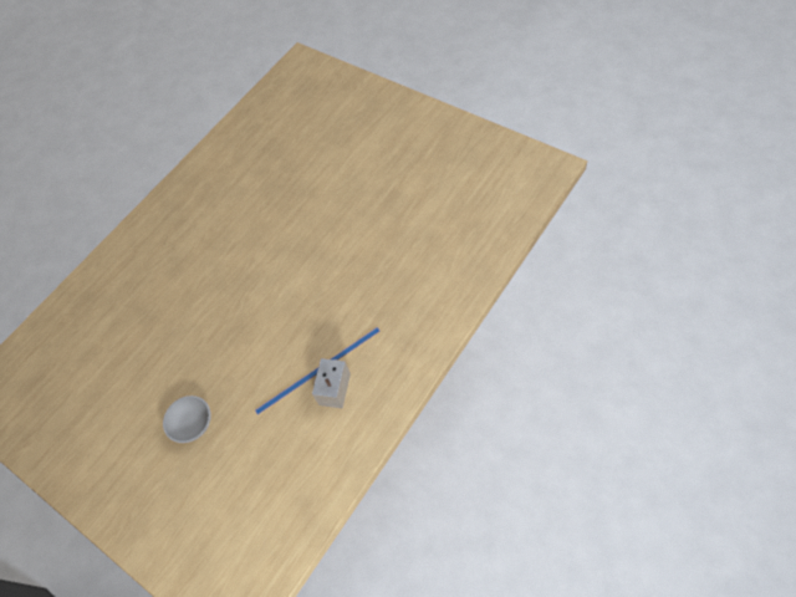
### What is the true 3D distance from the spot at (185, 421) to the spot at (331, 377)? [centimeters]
26.4 centimeters.

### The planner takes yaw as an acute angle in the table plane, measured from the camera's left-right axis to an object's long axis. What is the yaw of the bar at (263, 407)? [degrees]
35 degrees.

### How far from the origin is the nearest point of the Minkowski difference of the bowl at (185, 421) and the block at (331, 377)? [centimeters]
17.6 centimeters.

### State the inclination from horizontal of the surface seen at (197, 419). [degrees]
2 degrees.

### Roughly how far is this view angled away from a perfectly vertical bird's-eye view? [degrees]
30 degrees.

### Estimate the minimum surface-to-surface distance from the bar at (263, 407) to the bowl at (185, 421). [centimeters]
7.1 centimeters.

